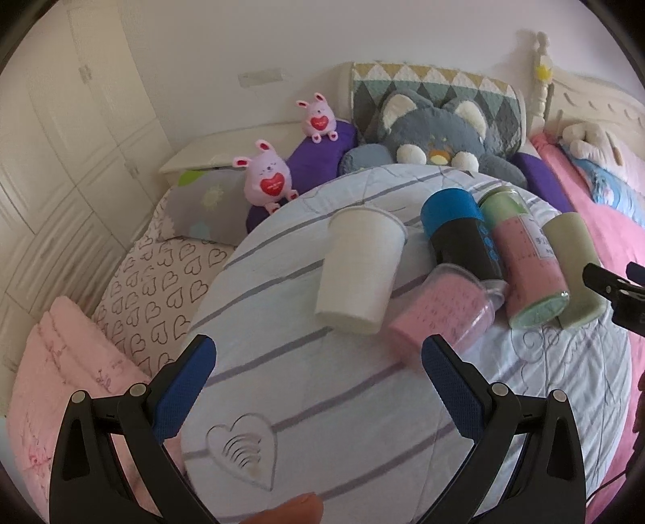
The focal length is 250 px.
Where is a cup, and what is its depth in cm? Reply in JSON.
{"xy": [368, 237], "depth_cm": 18.6}
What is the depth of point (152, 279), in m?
0.905
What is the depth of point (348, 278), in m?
0.176
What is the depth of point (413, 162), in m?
0.675
